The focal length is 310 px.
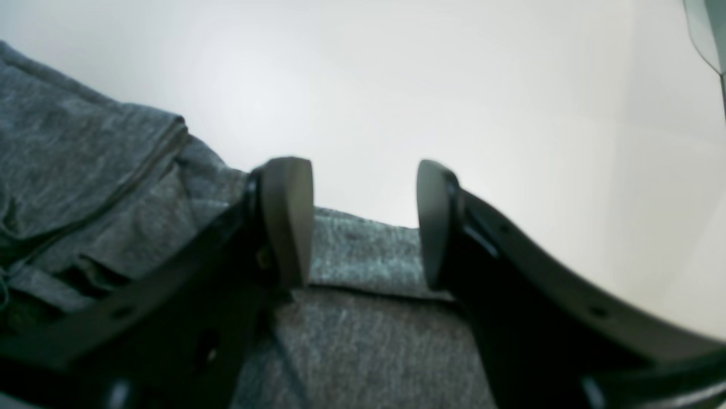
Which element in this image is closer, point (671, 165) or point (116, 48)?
point (116, 48)

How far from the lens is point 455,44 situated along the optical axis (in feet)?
0.859

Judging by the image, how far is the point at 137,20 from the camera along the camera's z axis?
0.205 metres

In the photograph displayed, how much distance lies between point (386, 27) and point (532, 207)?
0.183m

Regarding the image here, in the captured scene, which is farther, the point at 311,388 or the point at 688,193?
the point at 688,193

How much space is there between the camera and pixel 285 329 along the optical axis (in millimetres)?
180

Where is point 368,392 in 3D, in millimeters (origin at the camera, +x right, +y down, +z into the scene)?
(3, 111, 183)

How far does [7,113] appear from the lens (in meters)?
0.168

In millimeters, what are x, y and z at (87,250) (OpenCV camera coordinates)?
(-141, 23, 157)

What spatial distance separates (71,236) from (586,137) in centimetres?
36.9

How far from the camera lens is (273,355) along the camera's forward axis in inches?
6.93

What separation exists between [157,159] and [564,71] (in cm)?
33.4

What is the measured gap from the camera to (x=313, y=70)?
0.742ft

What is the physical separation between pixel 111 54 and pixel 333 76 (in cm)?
14.2

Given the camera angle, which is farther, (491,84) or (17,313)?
(491,84)

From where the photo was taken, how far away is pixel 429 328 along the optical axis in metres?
0.202

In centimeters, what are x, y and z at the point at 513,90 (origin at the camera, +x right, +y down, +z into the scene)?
(12.7, -9.7, 26.3)

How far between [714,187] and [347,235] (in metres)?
0.359

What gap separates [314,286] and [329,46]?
0.573 ft

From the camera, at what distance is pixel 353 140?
22.0 centimetres

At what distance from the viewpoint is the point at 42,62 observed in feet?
0.601
